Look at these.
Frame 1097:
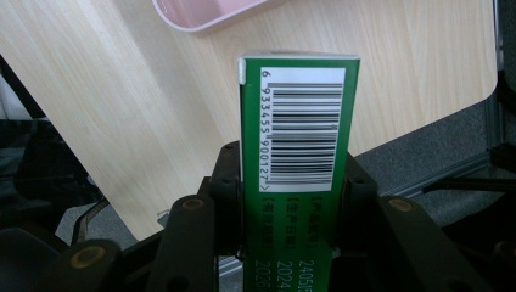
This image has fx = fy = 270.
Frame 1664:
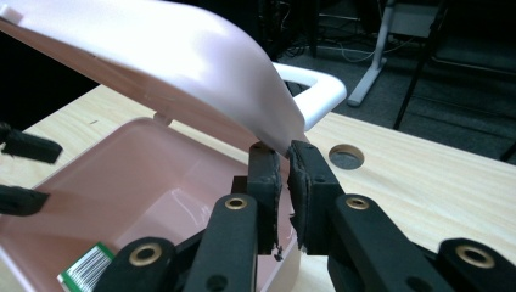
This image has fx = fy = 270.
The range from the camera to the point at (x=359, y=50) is 179.2 cm.
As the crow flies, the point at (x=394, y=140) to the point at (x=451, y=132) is 108.9 cm.
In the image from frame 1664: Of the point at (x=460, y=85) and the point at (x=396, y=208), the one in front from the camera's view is the point at (x=396, y=208).
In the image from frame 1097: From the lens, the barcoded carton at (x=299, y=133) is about 7.2 cm away.
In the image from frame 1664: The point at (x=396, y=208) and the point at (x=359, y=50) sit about 172.4 cm from each other.
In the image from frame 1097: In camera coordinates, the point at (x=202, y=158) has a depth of 37.7 cm.
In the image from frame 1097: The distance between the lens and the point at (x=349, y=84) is 6.8 cm.
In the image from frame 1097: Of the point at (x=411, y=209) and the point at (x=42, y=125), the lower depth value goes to the point at (x=411, y=209).
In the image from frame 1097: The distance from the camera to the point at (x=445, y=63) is 37.7 cm.
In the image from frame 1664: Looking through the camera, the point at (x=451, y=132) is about 122.6 cm away.
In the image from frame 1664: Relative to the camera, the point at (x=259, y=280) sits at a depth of 27.5 cm.
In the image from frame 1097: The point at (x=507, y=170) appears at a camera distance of 118.1 cm.
